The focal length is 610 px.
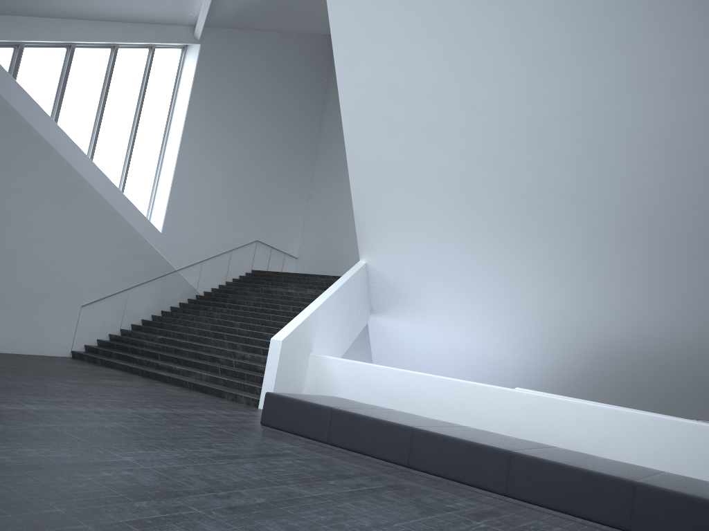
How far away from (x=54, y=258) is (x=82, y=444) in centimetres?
975

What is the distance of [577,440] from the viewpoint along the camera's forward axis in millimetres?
9313

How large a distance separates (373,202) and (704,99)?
7872 mm

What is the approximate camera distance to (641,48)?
27.5ft

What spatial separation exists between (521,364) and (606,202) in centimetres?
576

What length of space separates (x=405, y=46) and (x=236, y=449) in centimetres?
771

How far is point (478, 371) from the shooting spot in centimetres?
1651

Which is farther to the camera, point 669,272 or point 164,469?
point 669,272

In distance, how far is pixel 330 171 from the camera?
25.6 meters

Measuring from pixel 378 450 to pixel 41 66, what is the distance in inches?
489

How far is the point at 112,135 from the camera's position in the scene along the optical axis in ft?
53.9

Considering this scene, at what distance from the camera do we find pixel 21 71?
1377cm

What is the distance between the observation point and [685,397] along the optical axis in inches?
471

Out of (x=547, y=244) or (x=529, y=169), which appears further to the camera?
(x=547, y=244)

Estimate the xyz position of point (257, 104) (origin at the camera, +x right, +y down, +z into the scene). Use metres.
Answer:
(-3.42, -5.72, 21.72)

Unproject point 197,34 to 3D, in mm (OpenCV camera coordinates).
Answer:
(-4592, -6761, 17979)

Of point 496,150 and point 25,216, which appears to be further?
point 25,216

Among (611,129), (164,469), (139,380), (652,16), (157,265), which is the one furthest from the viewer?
(157,265)

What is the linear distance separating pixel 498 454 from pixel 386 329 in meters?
12.4

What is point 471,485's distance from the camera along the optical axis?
20.5ft

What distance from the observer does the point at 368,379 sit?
11.8 m

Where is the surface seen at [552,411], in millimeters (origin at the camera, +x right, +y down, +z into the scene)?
(3109, 2284, 9623)

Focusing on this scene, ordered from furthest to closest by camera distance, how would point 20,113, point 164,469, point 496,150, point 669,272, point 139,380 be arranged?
point 20,113 > point 139,380 > point 496,150 > point 669,272 > point 164,469
